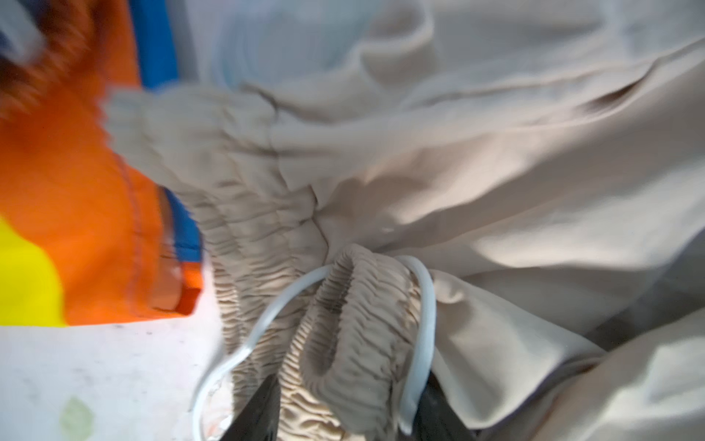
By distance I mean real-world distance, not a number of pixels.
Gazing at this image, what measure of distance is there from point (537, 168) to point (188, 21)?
0.152 metres

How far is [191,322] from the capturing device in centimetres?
12.6

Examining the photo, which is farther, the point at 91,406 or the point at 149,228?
the point at 91,406

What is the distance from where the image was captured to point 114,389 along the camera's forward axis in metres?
0.130

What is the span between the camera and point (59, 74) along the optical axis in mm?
70

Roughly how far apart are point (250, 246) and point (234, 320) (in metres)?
0.040

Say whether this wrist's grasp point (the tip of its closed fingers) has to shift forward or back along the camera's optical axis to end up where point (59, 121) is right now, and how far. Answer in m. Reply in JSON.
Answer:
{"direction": "back", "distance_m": 0.018}

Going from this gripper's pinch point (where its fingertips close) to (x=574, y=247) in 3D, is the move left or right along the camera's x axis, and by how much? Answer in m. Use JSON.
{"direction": "right", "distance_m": 0.104}

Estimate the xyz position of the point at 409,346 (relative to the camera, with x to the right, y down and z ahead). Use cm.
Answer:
(2.2, 3.3, 8.1)

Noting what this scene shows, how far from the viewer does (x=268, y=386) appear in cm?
8.5

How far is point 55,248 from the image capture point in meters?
0.091

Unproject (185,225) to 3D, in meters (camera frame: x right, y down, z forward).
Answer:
(-0.067, -0.005, 0.104)

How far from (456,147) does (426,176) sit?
0.016 m

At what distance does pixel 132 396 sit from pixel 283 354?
90 millimetres

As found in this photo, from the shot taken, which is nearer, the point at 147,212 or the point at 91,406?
the point at 147,212

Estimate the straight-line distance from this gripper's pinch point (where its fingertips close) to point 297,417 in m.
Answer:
0.030

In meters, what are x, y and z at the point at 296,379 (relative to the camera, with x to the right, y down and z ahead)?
(-0.020, 0.056, 0.104)

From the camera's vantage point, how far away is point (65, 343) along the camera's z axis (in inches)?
4.73

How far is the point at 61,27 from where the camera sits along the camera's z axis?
6.7cm

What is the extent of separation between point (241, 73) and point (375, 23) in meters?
0.056

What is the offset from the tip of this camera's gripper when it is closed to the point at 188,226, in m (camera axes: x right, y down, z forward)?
(-0.065, -0.055, 0.011)

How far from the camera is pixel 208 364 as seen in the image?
0.134 metres

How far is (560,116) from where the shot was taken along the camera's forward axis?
96 mm

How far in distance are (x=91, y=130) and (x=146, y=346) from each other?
98 millimetres

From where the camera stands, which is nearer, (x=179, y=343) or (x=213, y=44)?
(x=213, y=44)
